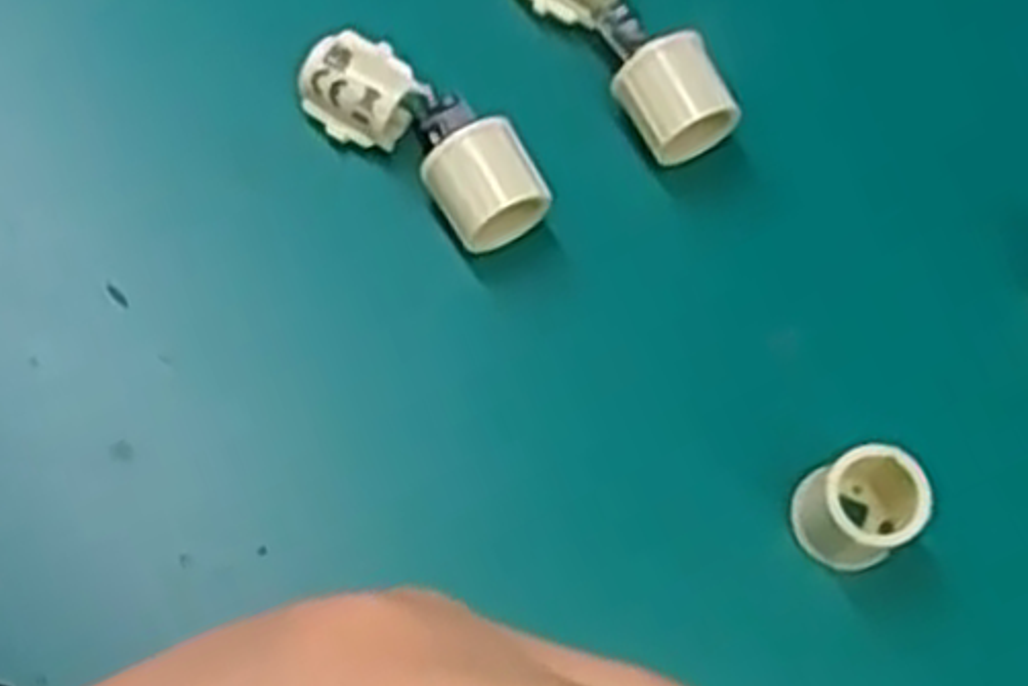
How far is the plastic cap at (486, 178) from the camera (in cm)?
30.5
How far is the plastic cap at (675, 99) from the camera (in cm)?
31.4
